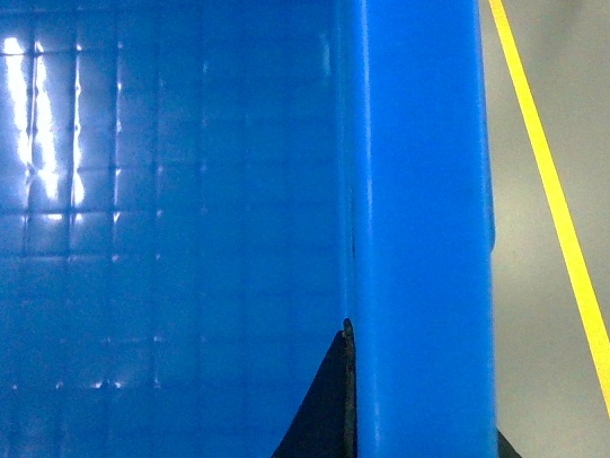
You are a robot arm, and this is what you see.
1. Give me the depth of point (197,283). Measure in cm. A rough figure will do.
approximately 22 cm
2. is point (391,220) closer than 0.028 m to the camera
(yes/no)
no
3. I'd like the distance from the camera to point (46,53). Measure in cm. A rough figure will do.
approximately 25 cm
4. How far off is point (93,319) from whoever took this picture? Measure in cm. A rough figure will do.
approximately 22 cm
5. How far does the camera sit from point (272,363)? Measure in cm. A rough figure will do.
approximately 21 cm
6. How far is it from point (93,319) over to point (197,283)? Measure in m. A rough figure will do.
approximately 0.05 m
